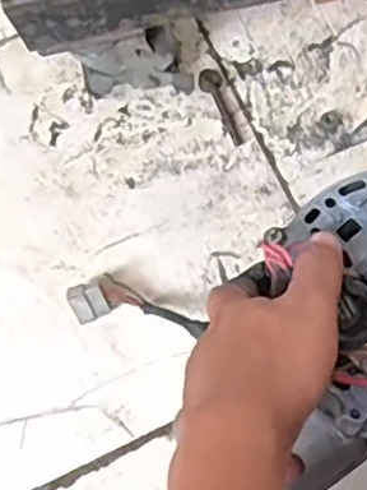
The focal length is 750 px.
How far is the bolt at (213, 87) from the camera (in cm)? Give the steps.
Endpoints: (200, 71), (244, 142)
Real span ≈ 7.7 cm
Span in pixels = √((244 - 200)² + (142 - 71)²) = 84 px
Distance from the camera = focal length × real span / span in pixels = 750 × 7.7 / 84 = 68.8 cm
